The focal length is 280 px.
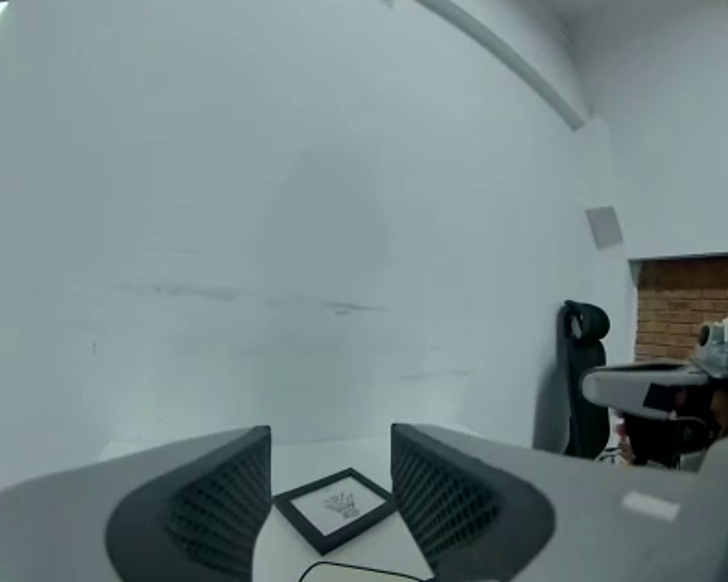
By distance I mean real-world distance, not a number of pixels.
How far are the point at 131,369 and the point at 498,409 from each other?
958 mm

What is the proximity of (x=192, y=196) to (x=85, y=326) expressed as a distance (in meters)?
0.29

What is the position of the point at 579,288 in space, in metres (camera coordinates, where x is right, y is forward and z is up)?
(0.989, 1.122, 0.014)

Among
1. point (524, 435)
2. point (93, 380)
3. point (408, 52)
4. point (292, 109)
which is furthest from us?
point (524, 435)

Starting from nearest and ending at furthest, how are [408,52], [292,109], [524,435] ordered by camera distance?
[292,109] < [408,52] < [524,435]

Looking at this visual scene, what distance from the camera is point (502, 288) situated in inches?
31.93

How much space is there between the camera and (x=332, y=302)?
21.45 inches

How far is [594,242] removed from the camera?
124.9 centimetres

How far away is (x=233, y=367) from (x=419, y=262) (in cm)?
46.0

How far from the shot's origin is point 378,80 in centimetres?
60.3

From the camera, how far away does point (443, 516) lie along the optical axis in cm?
6.9

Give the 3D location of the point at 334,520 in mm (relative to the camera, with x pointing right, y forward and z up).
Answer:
(-33, 298, -298)

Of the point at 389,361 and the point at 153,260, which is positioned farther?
the point at 389,361

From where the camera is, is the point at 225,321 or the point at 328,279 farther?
the point at 328,279

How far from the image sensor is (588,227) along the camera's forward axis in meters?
1.21

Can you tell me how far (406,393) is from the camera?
63.0 centimetres

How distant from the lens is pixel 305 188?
0.52m

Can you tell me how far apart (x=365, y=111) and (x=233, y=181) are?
1.157 ft

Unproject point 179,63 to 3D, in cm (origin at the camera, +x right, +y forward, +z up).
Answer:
(-35.0, 38.4, 45.2)

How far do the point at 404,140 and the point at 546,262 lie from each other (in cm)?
71.5

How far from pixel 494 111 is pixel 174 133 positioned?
3.190 ft

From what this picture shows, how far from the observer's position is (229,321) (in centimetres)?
45.1

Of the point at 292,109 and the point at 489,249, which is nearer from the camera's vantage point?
the point at 292,109
